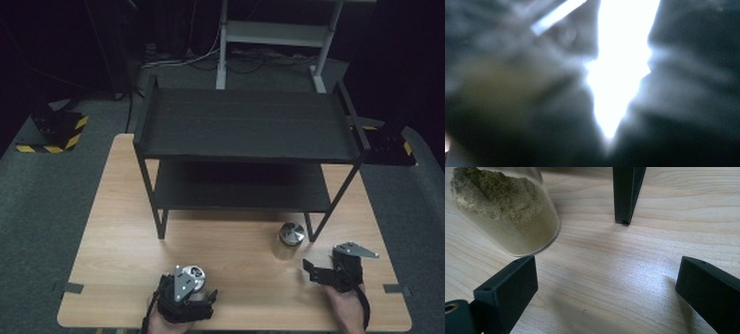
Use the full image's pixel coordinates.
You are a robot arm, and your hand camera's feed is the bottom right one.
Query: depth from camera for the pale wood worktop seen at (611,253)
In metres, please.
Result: approx. 0.103 metres
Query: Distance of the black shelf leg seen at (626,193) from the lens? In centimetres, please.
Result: approx. 8.8 centimetres
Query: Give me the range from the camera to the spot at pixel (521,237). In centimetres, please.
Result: approx. 9.8 centimetres
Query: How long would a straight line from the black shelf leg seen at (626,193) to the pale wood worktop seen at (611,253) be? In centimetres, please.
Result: approx. 3.9 centimetres
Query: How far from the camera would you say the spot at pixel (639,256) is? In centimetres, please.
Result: approx. 9.9 centimetres
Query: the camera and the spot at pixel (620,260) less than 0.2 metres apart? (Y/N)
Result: Y
